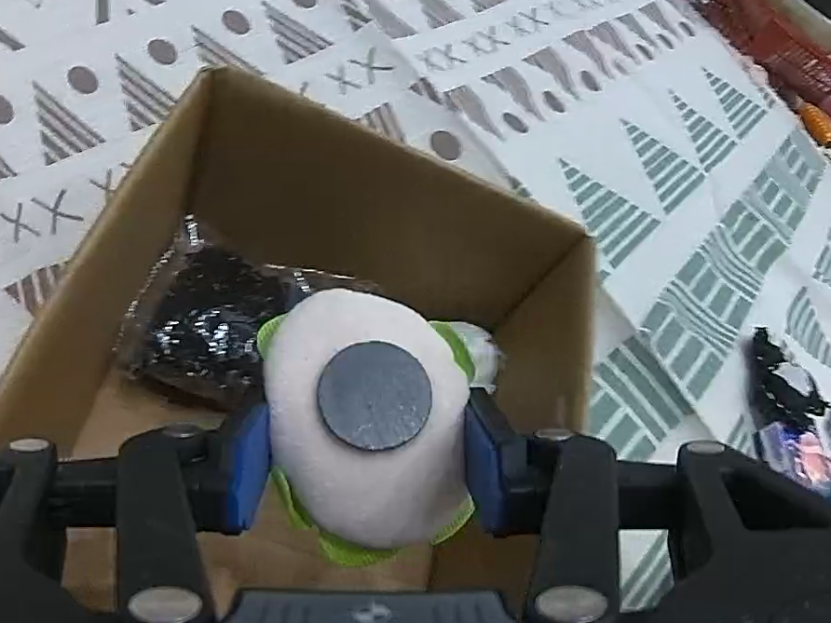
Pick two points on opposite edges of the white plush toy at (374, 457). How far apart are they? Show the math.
Real size ≈ 5.6 cm
Edge pixels: (357, 291), (384, 553)
Apparent size = sqrt((384 - 357)^2 + (553 - 291)^2) = 263 px
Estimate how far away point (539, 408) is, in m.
0.221
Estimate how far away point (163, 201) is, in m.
0.236
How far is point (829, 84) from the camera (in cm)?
62.9
